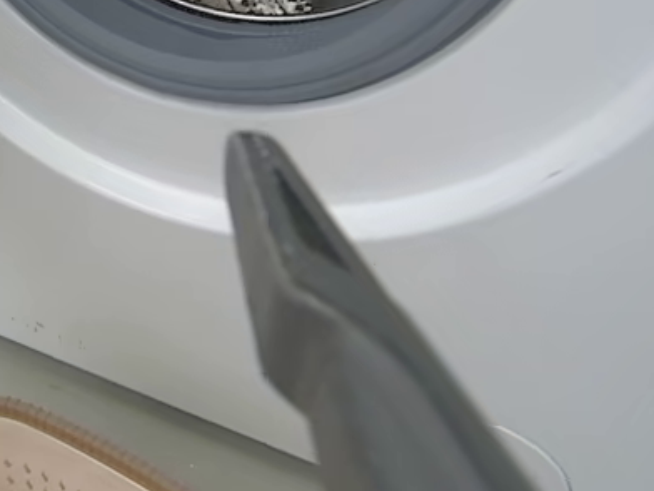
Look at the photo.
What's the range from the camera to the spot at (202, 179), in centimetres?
51.3 centimetres
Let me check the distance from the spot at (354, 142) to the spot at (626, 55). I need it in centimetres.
13.2 centimetres
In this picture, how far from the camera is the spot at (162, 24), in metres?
0.480 metres
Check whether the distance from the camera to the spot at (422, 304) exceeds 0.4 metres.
Yes
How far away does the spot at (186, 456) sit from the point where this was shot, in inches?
26.3 inches
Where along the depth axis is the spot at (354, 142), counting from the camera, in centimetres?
46.8 centimetres
